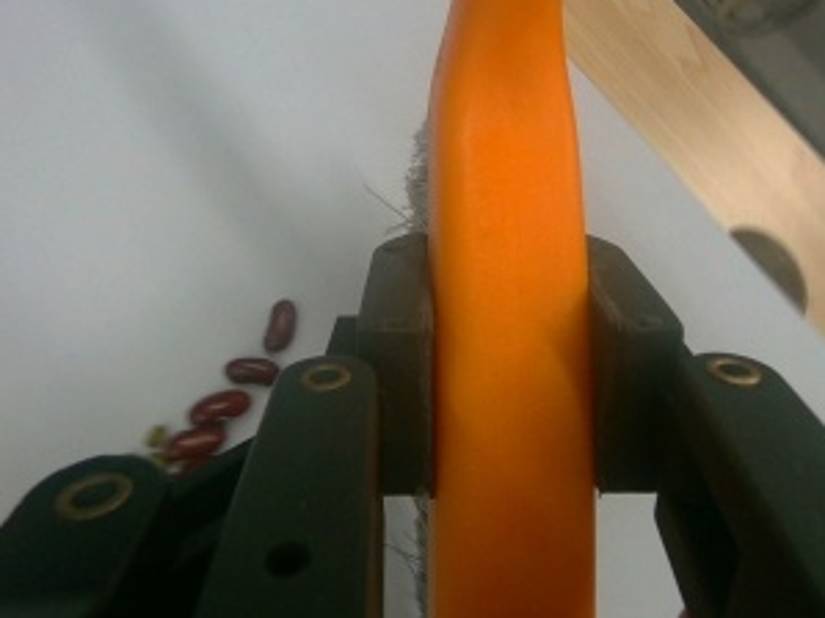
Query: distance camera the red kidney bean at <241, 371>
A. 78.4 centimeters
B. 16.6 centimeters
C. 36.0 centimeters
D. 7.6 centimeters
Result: B.
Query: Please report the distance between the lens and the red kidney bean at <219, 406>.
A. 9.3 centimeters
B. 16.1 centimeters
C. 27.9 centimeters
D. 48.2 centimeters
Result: B.
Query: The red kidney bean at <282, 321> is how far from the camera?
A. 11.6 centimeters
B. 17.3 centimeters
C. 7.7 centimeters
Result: B.
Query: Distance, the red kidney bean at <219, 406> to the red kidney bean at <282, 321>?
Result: 2.9 centimeters.
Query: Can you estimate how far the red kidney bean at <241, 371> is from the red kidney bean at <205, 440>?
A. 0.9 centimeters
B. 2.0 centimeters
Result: B.
